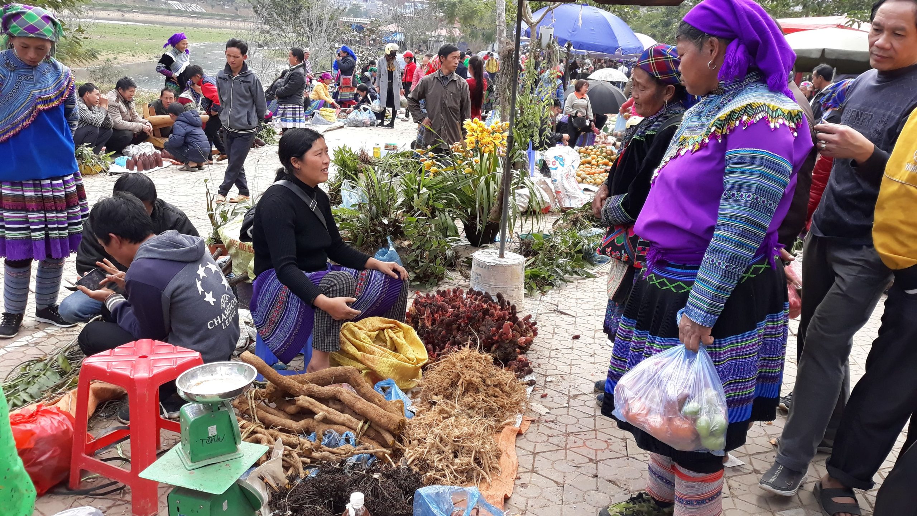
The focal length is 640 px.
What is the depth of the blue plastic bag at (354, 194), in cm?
583.6
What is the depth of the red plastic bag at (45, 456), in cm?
272.5
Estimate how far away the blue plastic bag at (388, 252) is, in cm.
435.9
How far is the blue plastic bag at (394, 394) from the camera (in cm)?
348.6
